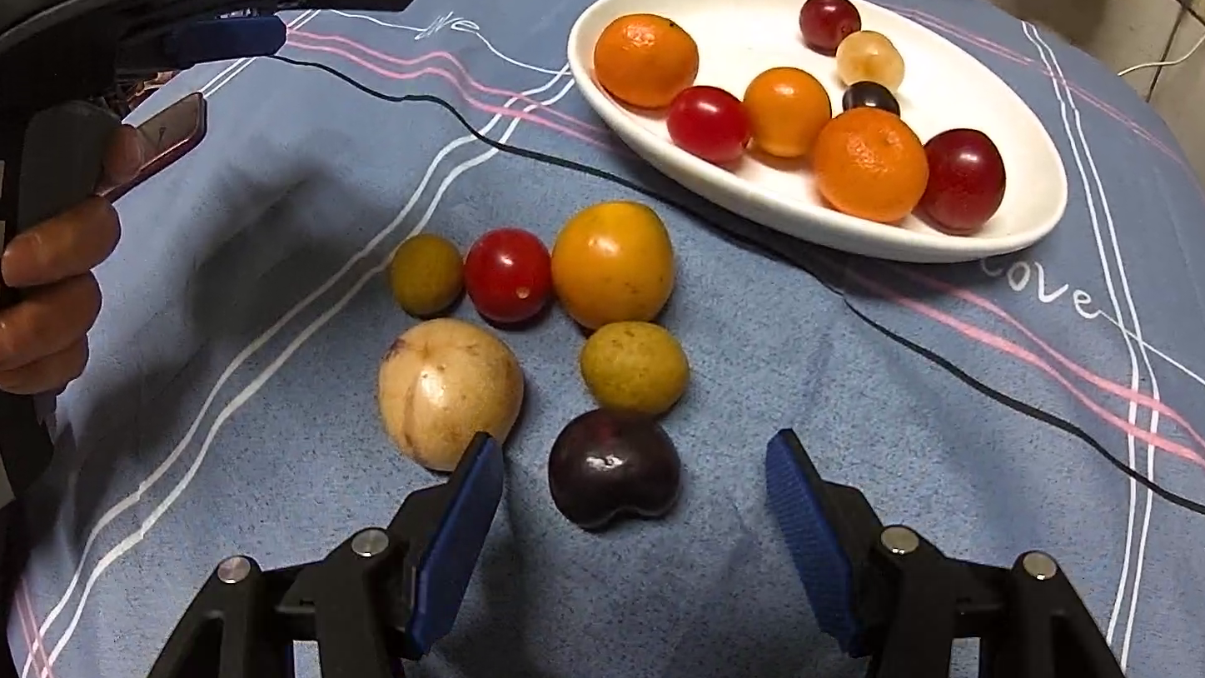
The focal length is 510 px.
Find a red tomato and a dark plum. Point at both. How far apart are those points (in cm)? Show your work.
Red tomato: pixel (508, 276), depth ≈ 14.4 cm
Dark plum: pixel (616, 471), depth ≈ 10.9 cm
Offset across the image ≈ 5.6 cm
Depth offset = 14.4 - 10.9 = 3.5 cm
Straight-line distance = √(offset across the image² + depth offset²) = √(5.6² + 3.5²) = 6.6 cm
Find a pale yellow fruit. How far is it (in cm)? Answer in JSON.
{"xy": [451, 391], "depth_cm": 11.6}
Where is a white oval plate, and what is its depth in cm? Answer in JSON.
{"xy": [962, 246], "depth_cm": 13.7}
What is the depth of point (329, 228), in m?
0.183
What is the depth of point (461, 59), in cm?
24.8
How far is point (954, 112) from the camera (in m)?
0.238
